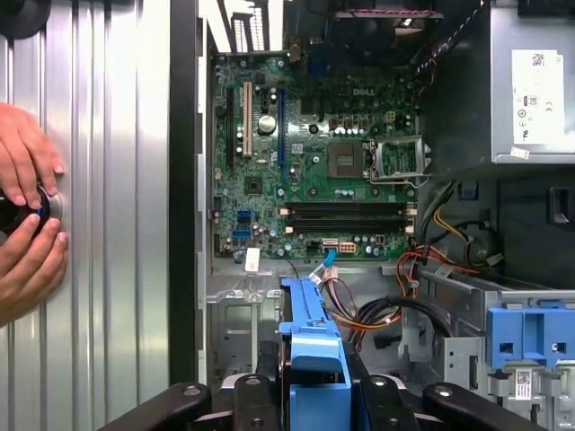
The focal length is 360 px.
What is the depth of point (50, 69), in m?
0.44
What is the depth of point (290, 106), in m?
0.43
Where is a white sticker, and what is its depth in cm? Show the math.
Location: (535, 69)
Endpoints: (537, 51), (539, 144)
Size in the image = √((539 − 537)² + (144 − 51)²) = 93 px
Physical size ≈ 7.7 cm
Distance = focal length × physical size ÷ size in the image = 360 × 7.7 ÷ 93 = 29.8 cm
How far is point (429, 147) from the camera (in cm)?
40.8
